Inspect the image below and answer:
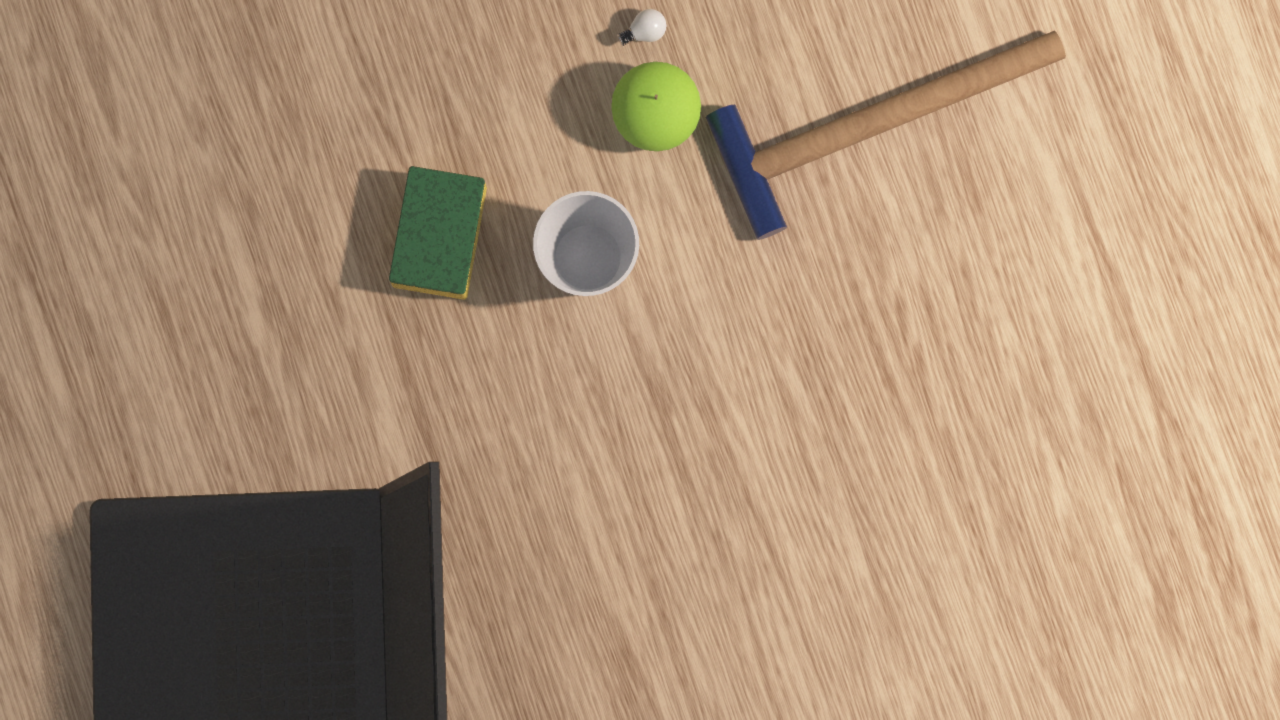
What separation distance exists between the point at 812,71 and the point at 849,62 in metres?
0.032

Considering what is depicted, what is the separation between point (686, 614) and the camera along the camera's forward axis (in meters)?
2.749

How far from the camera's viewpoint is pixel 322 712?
8.951ft

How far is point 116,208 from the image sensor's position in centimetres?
279.1

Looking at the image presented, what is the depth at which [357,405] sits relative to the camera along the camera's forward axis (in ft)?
9.090

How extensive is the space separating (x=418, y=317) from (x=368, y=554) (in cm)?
19.9

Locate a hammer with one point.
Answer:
(859, 125)

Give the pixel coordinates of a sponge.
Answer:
(437, 232)

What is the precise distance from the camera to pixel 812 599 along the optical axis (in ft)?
9.022

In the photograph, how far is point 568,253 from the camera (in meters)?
2.781

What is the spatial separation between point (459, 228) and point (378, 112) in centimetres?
12.9

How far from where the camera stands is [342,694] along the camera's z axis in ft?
8.954

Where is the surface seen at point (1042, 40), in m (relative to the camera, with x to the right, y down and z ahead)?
(0.330, -0.262, 2.781)

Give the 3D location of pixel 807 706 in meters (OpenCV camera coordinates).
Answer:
(0.135, 0.280, 2.739)

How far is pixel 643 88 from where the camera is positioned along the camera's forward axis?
2.735 metres

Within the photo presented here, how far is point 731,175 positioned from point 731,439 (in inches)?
8.51
